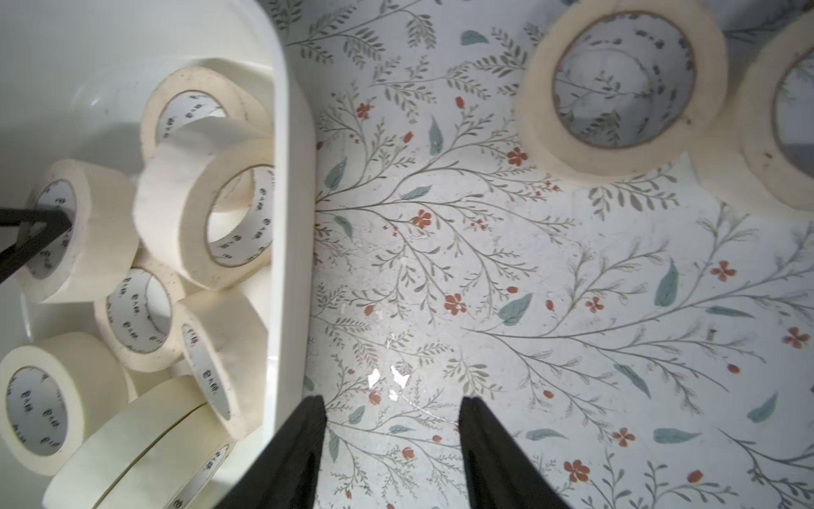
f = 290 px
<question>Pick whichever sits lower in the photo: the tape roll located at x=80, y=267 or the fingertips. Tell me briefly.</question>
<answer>In the photo, the fingertips appear lower than the tape roll located at x=80, y=267.</answer>
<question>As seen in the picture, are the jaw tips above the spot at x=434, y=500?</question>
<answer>Yes.</answer>
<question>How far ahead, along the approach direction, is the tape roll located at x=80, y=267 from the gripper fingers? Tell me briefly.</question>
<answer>The tape roll located at x=80, y=267 is 13.8 centimeters ahead.</answer>
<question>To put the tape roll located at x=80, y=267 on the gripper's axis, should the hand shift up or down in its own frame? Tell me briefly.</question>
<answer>You'd move down.</answer>
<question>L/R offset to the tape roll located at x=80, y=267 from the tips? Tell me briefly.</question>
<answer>About 25.9 centimeters left, I think.</answer>
